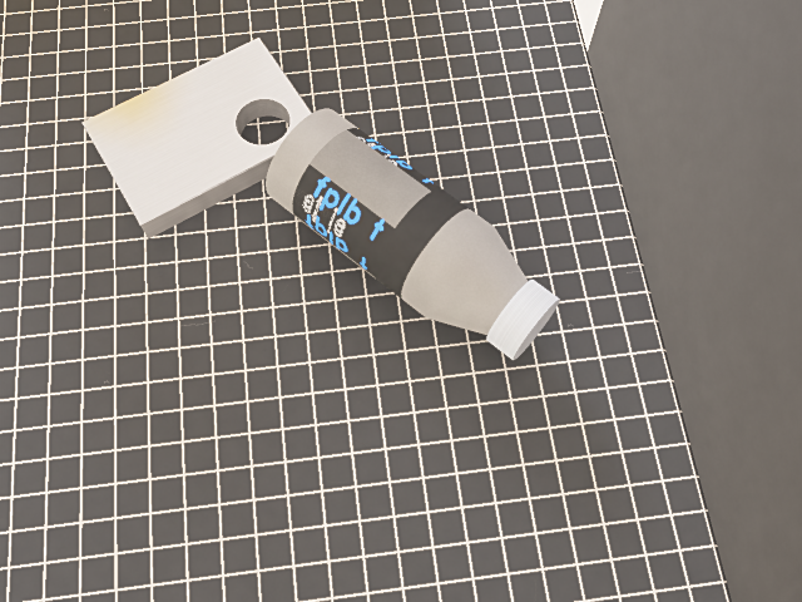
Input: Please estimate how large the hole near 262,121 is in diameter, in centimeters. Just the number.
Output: 2.4
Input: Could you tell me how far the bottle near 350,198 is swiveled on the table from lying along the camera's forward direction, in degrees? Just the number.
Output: 51
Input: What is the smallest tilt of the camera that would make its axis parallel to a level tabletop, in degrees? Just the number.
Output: 67
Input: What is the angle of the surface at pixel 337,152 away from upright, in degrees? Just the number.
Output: 88
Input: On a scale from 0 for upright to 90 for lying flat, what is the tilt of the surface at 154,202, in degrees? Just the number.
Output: 90
